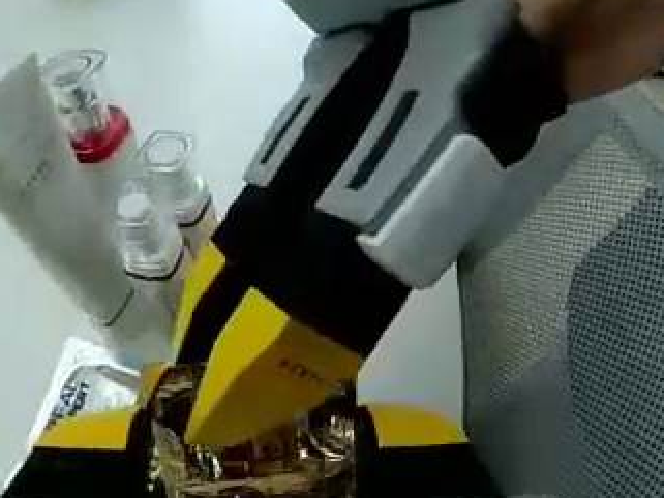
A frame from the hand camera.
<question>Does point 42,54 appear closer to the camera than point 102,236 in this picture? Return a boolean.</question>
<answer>False</answer>
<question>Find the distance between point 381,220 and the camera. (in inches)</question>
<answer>3.4 inches</answer>
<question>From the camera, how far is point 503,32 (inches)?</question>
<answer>3.2 inches</answer>
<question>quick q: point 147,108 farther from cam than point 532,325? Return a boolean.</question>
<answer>True</answer>
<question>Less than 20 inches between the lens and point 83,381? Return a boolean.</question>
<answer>True</answer>
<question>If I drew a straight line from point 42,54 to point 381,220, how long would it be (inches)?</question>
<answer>28.1 inches</answer>
